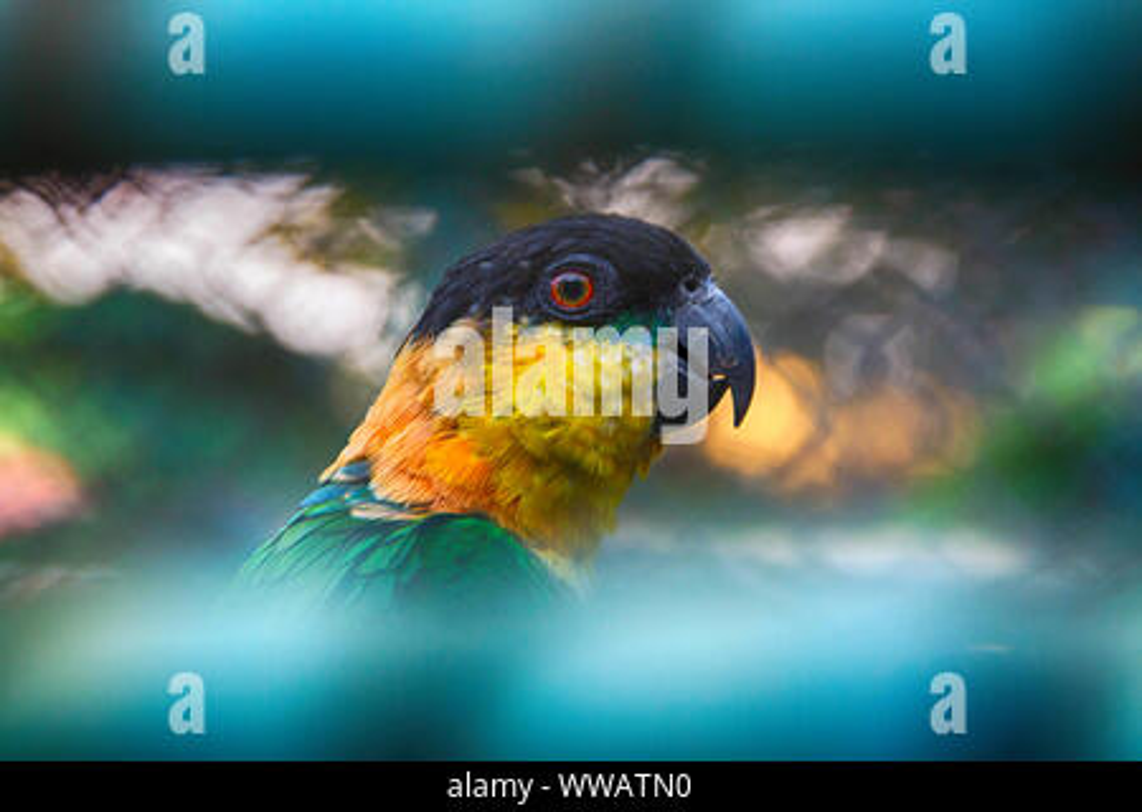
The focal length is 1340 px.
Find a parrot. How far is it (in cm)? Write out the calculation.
Location: (511, 458)
Opposite edges: (308, 610), (694, 249)
Apparent size = sqrt((694 - 308)^2 + (610 - 249)^2) = 529 px
Actual size ≈ 8.8 cm
Depth = focal length * actual size / apparent size = 1340 * 8.8 / 529 = 22.3 cm
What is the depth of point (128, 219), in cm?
23.2
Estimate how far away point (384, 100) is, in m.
0.228
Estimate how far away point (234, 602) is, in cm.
21.9
